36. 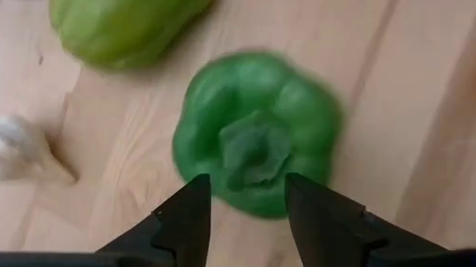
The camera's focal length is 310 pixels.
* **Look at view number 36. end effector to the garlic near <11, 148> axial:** 83 millimetres
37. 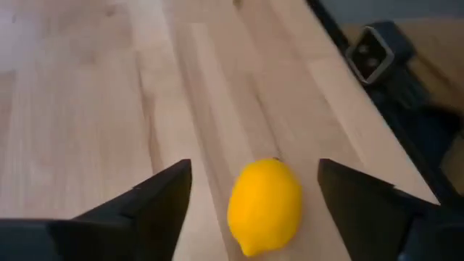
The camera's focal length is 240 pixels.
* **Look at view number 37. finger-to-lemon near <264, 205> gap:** 55 millimetres
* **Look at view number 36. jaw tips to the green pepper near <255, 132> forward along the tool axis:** 18 millimetres
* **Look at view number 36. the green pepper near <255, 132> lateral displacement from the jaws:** right by 5 millimetres
